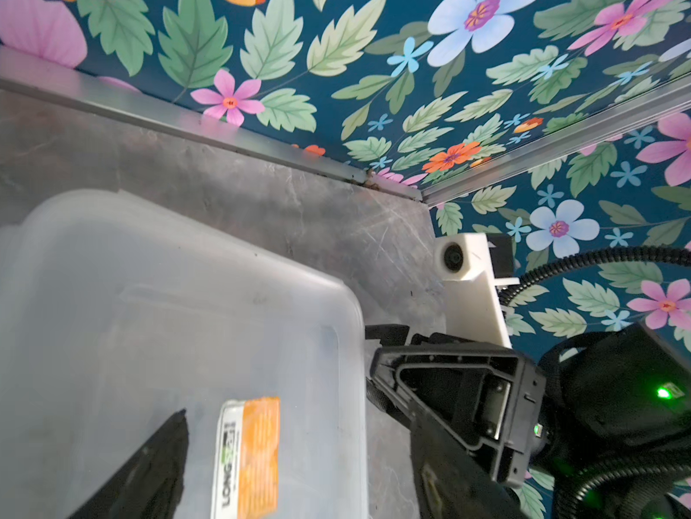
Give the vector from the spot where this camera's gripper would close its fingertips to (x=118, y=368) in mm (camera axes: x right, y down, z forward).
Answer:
(-112, 5, 49)

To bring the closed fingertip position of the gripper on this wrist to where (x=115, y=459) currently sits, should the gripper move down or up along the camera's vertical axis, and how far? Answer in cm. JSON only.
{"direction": "down", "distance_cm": 4.6}

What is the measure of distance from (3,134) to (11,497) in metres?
0.160

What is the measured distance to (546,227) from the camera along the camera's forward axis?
0.539m

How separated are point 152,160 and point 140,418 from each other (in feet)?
0.500

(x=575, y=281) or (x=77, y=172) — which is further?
(x=575, y=281)

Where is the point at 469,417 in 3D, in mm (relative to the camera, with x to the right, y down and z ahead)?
(56, 69, 143)

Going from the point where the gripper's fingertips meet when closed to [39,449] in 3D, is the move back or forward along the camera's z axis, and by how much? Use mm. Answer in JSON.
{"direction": "forward", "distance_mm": 19}

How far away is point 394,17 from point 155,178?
205 mm

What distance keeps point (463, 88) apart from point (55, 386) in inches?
15.95

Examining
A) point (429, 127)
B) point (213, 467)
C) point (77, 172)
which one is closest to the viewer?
point (77, 172)

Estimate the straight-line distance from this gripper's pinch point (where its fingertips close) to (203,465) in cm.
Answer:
12.4

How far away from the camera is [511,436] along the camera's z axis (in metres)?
0.145

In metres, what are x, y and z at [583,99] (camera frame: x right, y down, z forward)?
(0.305, -0.195, 0.426)

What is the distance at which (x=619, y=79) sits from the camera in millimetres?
401

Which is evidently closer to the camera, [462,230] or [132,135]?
[132,135]

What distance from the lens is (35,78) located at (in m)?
0.141

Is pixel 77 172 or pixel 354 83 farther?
pixel 354 83

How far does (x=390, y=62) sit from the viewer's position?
0.853ft

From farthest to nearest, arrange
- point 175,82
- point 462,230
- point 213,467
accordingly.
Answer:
point 462,230 → point 175,82 → point 213,467

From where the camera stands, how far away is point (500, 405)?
0.468ft

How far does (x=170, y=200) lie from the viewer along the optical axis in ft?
0.613

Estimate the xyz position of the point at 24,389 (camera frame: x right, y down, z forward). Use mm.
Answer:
(-147, 56, 113)

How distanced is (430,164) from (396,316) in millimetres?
247

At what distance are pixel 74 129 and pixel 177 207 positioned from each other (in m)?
0.068

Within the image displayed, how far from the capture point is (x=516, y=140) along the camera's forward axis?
0.495 meters

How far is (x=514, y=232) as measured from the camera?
0.564 meters
